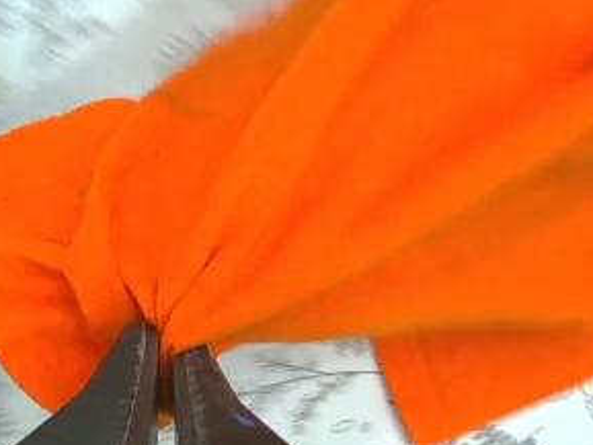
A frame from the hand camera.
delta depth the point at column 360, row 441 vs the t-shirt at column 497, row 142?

~6.8 cm

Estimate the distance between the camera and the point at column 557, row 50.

~28.4 cm

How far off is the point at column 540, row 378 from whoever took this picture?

~33.7 cm

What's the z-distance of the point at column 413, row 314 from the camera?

~28.3 cm

